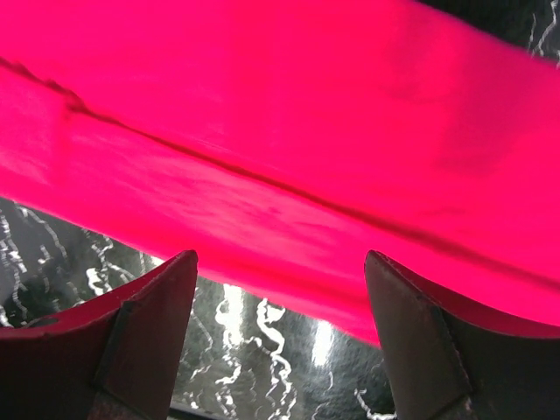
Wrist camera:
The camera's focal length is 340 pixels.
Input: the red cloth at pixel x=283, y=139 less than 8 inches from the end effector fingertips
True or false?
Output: True.
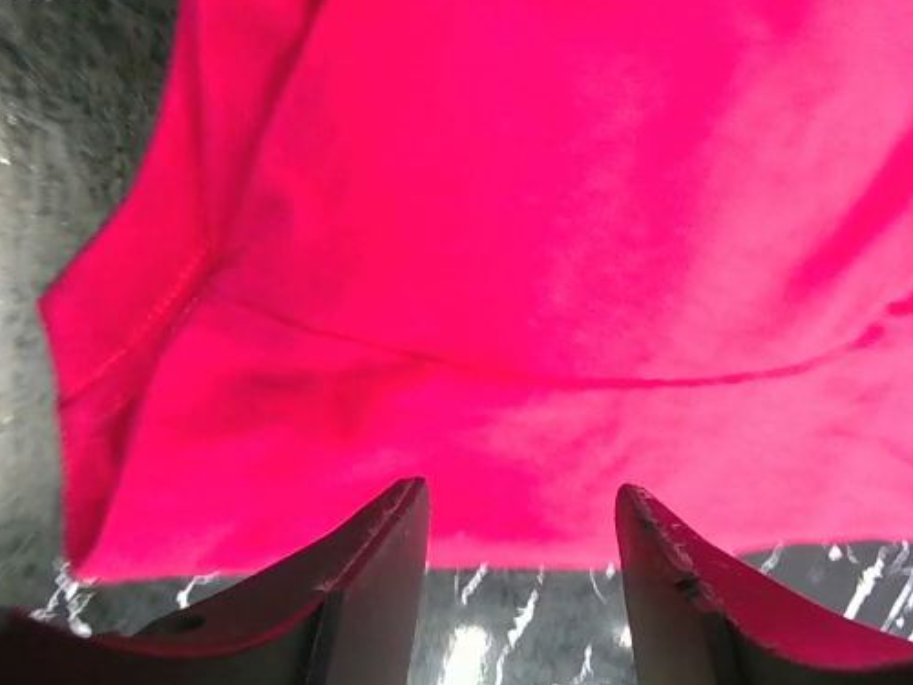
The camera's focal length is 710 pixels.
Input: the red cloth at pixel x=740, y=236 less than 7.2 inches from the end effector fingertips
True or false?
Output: True.
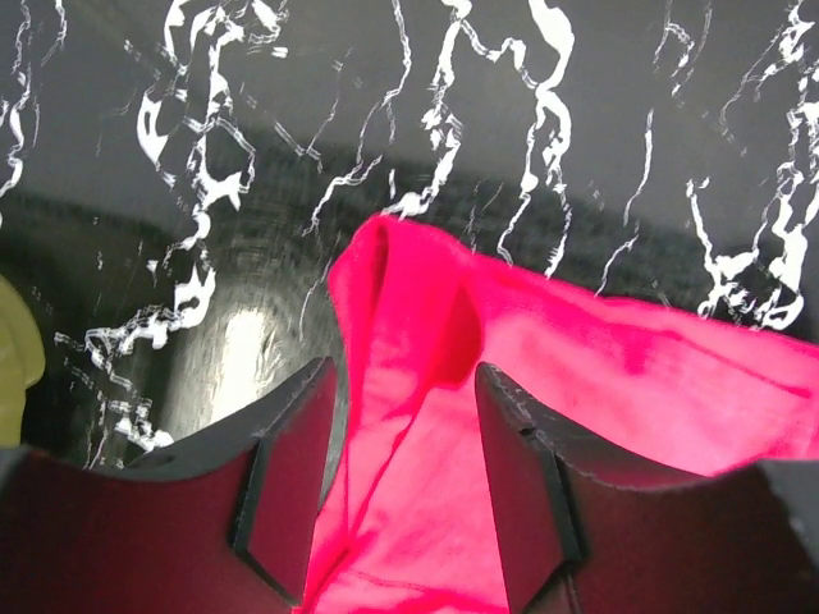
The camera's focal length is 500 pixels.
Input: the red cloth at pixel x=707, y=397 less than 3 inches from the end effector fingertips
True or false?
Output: False.
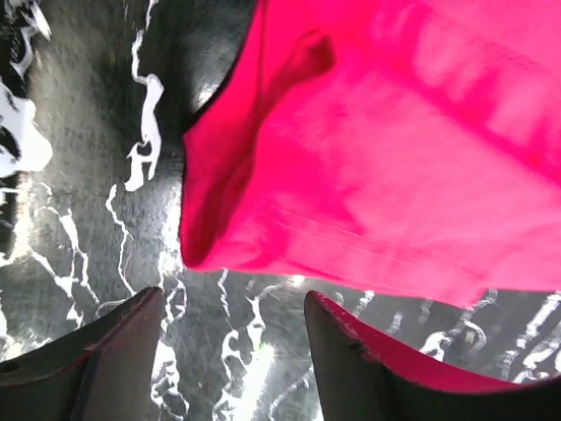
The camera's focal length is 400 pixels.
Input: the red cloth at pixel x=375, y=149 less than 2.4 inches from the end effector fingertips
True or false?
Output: False.
